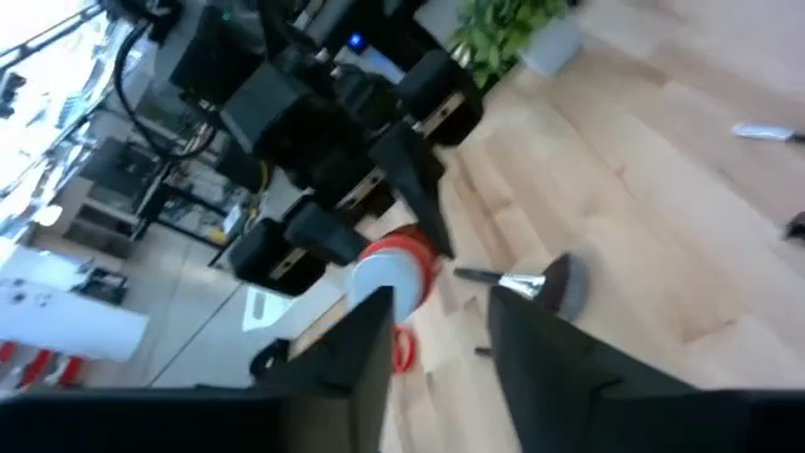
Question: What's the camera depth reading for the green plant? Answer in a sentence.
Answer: The camera sees the green plant at a depth of 42.3 cm.

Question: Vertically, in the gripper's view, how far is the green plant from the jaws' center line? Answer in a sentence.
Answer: On the wrist cam picture, the green plant is away from where the fingers aim, vertically, by 11.5 cm up.

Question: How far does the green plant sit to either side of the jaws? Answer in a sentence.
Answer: Measured left/right from the fingertips, the green plant sits 8.5 cm right.

